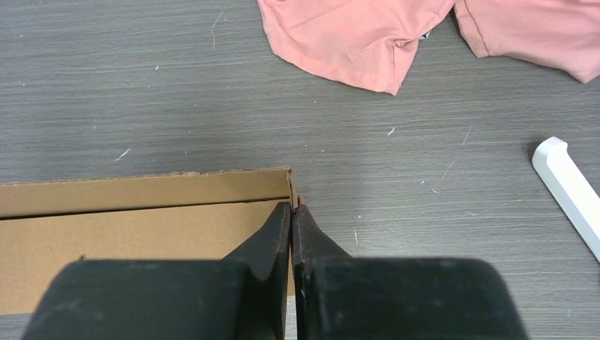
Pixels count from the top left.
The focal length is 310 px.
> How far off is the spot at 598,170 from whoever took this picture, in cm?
36 cm.
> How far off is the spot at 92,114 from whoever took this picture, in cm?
40 cm.
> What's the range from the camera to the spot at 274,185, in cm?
18 cm.
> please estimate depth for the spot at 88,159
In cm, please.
39 cm.
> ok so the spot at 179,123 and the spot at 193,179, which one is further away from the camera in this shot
The spot at 179,123.
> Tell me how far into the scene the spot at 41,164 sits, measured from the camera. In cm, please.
39 cm.
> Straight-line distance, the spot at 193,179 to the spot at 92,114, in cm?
32 cm.
